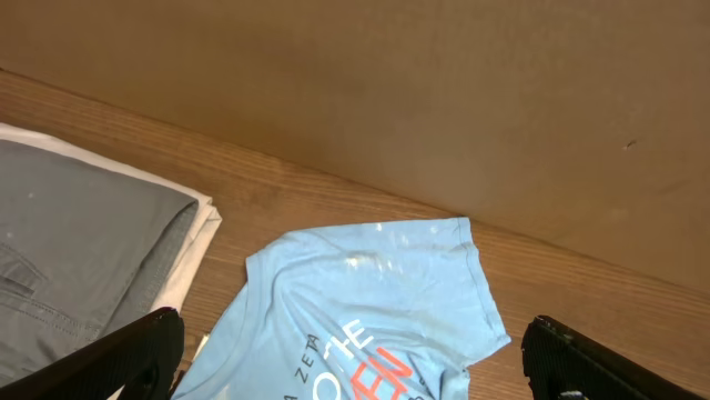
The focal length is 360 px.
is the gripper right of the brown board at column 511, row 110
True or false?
False.
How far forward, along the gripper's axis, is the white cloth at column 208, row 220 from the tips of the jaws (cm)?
30.6 cm.
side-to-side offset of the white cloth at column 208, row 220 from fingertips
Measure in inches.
7.0 in to the left.
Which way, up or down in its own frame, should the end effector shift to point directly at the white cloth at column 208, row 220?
Down.
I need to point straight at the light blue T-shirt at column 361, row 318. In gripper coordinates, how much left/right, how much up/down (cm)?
0.6 cm to the right / 25.6 cm down.
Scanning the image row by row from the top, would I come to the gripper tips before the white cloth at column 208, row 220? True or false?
False.
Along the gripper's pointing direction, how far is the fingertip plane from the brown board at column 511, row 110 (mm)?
282 mm.
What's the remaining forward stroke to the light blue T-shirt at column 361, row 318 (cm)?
26.8 cm.
